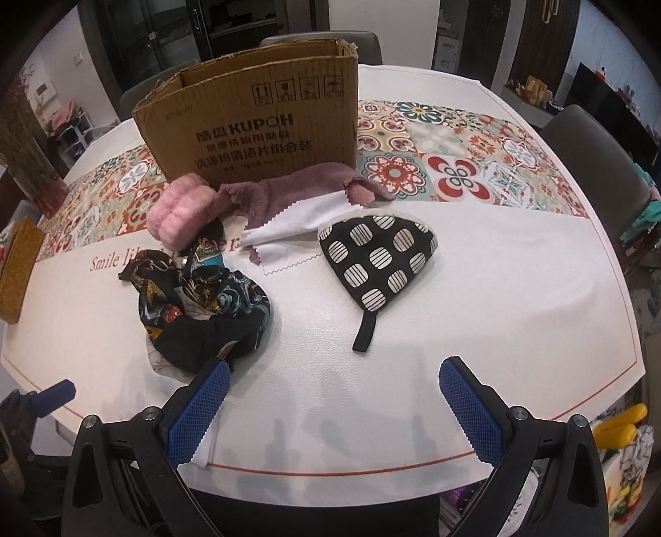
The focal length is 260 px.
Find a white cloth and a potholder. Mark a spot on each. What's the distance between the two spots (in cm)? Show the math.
White cloth: at (285, 241), depth ≈ 24.2 cm
Potholder: at (375, 250), depth ≈ 21.0 cm
Difference in the image plane ≈ 8.3 cm
Depth difference = 24.2 - 21.0 = 3.2 cm
Distance = √(difference in the image plane² + depth difference²) = √(8.3² + 3.2²) = 8.9 cm
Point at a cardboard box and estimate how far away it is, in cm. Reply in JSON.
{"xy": [274, 110], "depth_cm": 19.5}
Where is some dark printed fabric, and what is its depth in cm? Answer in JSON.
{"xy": [186, 342], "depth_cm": 17.0}
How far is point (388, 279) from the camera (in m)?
0.207
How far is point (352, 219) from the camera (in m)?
0.206
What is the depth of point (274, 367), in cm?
20.2
